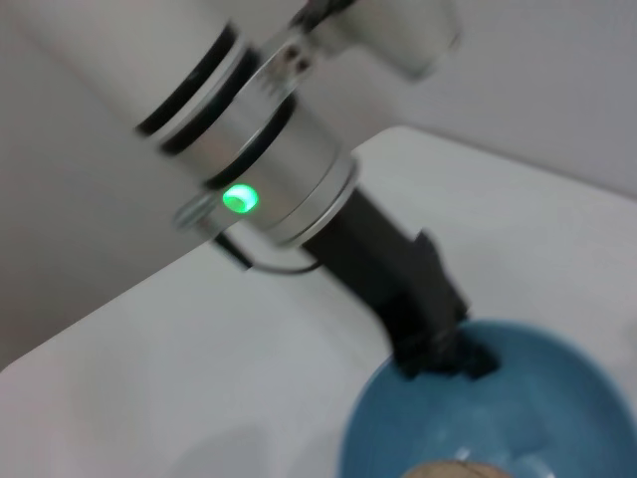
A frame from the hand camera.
Operator: Taking depth into account, what's the distance between pixel (14, 59) and pixel (482, 163)?
Robot: Somewhere around 57.0 cm.
Operator: Taking depth into account, what's the distance between pixel (535, 185) and pixel (158, 119)?
Robot: Somewhere around 45.9 cm.
Operator: Taking depth into account, what's the distance between pixel (145, 388) and pixel (239, 400)?
Robot: Somewhere around 11.3 cm.
Operator: Which of pixel (14, 59) or pixel (145, 388) is the shorter distance from the camera?
Robot: That would be pixel (145, 388).
